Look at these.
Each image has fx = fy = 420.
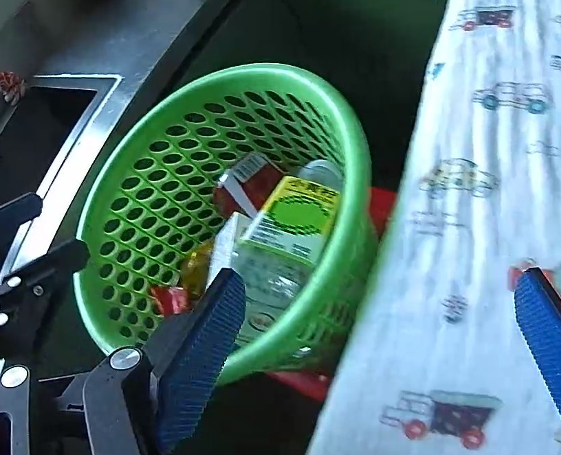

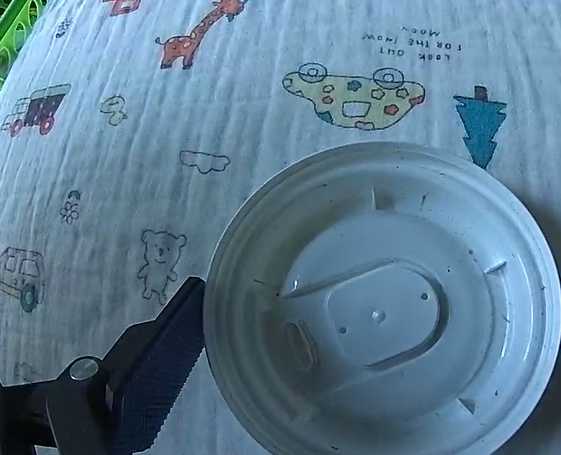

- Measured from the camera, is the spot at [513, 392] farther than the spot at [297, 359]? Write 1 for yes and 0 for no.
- 0
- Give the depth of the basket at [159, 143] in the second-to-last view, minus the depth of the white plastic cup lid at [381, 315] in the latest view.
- 28.8 cm.
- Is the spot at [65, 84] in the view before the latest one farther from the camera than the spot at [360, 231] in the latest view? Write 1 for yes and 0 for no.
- 1
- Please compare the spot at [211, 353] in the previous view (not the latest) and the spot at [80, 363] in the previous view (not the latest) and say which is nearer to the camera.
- The spot at [211, 353] in the previous view (not the latest).
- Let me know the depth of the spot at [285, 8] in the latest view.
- 16.4 cm.
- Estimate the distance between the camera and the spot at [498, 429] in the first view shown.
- 17.0 cm.
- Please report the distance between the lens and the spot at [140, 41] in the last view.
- 18.6 cm.
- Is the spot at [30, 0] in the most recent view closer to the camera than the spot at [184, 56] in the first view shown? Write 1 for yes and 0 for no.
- 1
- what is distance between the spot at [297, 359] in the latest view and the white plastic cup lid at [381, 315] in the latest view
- 2.7 cm.
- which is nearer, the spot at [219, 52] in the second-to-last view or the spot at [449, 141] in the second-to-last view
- The spot at [449, 141] in the second-to-last view.
